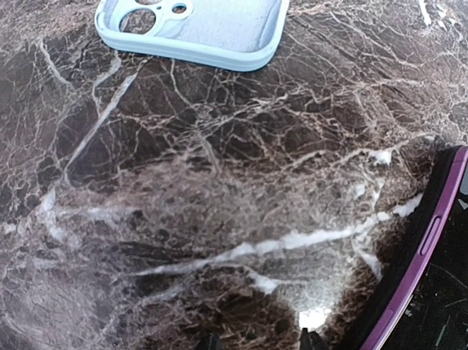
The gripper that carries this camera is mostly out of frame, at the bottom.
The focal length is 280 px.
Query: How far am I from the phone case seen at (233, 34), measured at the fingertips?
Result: Approximately 0.119 metres.
